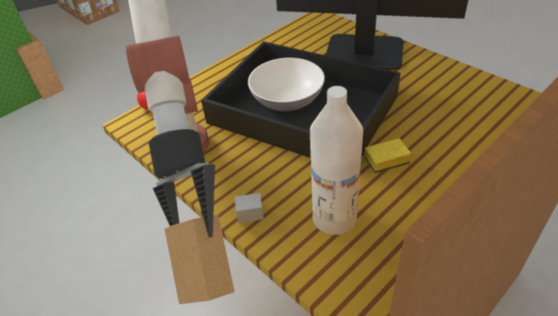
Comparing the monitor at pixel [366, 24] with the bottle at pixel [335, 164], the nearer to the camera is the bottle.
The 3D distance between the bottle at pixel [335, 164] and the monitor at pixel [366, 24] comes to 64.5 centimeters.
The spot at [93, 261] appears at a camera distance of 175.2 centimeters.
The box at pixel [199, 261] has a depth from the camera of 63.4 centimeters.
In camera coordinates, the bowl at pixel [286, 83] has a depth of 125.6 centimeters.
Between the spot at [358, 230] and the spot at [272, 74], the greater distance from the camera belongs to the spot at [272, 74].
